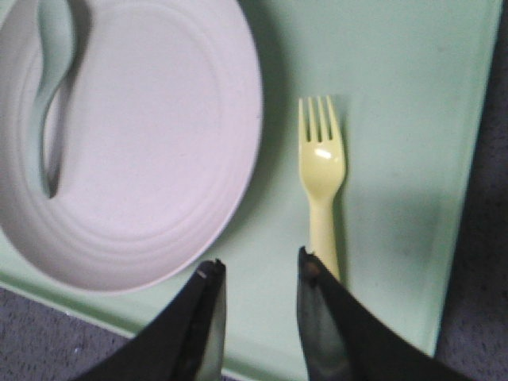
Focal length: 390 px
**Question:** If the gripper's fingertips can go 0.1 m, is the spoon @ (55, 20) too far away to reach in a straight line?
**Answer:** Yes.

**Question:** On the screen, to get to the plate @ (154, 119), which vertical direction does the spoon @ (55, 20) need to take?
**Answer:** down

**Question:** left or right: which way does the tray @ (402, 65) go to reach the plate @ (154, 119)?
**Answer:** left

**Question:** If the fork @ (321, 156) stays put, which way does the spoon @ (55, 20) go to reach it, right or left?
**Answer:** right

